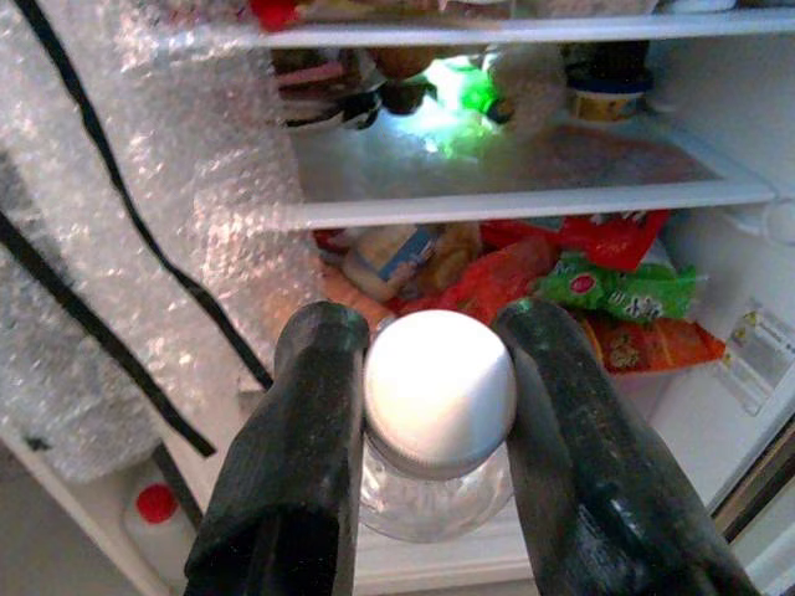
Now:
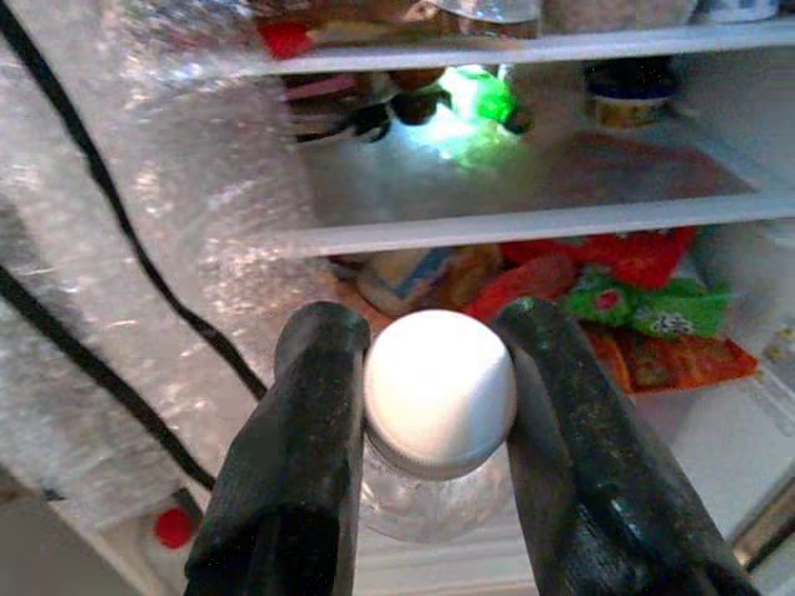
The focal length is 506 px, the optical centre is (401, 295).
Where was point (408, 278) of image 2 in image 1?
[391, 261]
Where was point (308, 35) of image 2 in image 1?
[297, 10]
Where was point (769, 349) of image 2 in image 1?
[735, 332]
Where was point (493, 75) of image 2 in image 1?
[478, 67]
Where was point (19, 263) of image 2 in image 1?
[15, 208]
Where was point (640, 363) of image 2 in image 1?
[614, 345]
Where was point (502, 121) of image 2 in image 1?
[485, 111]
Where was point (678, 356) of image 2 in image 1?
[650, 339]
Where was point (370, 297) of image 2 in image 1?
[354, 278]
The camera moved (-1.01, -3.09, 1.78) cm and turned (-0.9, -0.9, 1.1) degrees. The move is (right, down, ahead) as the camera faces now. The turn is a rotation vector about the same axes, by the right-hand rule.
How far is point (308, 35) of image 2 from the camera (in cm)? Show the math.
Match in image 1: (297, 10)
Lens distortion: small
Without the rotation = (297, 10) rotated by (0.9, 0.9, -1.1) degrees = (299, 2)
Disparity in y = 2 − 35 = -33 px
Pixels from centre = 2 − 295 = -293 px
Depth = (focal length × move down − pixels from centre × move ahead) / disparity = (506 × (-3.09) − (-293) × 1.78) / (-33) = (-1563.54 − (-521.54)) / (-33) = -1042 / (-33) = 31.6 cm
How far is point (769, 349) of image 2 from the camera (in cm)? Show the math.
Match in image 1: (735, 332)
Lens distortion: small
Without the rotation = (735, 332) rotated by (0.9, 0.9, -1.1) degrees = (747, 318)
Disparity in y = 318 − 349 = -31 px
Pixels from centre = 318 − 295 = 23 px
Depth = (focal length × move down − pixels from centre × move ahead) / disparity = (506 × (-3.09) − 23 × 1.78) / (-31) = (-1563.54 − 40.94) / (-31) = -1604.48 / (-31) = 51.8 cm
